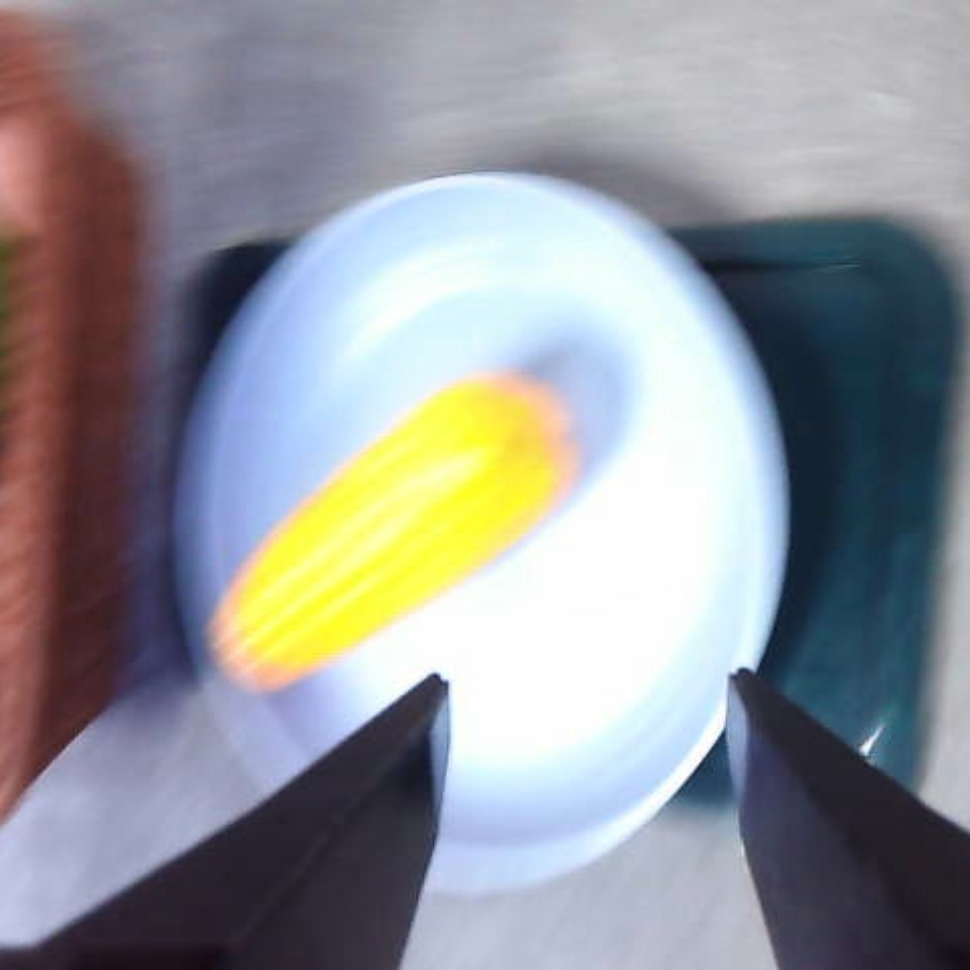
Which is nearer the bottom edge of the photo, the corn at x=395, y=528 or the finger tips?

The finger tips.

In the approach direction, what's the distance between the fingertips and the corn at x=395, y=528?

Around 4.6 in.

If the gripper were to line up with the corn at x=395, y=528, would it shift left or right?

Left.

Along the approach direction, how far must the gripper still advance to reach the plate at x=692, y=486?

Around 4.8 in.

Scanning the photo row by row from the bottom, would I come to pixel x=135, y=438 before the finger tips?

No.

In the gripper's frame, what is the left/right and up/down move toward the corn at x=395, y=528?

2.0 in to the left, then 1.1 in down.

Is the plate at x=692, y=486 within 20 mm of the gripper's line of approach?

No.

